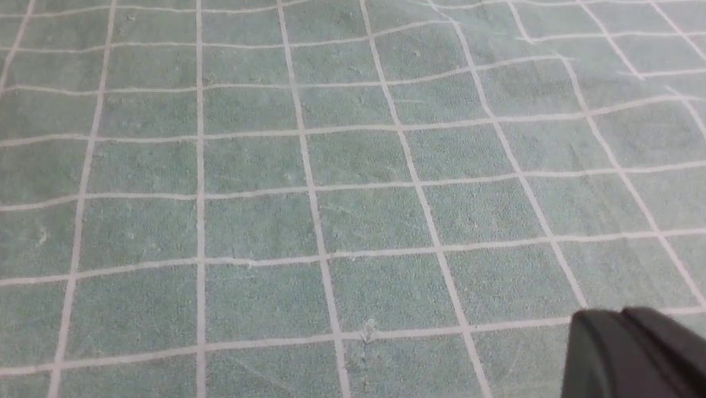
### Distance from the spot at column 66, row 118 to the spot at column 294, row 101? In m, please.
0.11 metres

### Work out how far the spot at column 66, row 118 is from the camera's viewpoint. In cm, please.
33 centimetres

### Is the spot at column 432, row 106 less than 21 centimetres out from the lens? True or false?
false

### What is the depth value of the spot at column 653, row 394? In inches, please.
3 inches

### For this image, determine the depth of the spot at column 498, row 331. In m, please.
0.27 metres

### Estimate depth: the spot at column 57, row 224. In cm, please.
29 centimetres

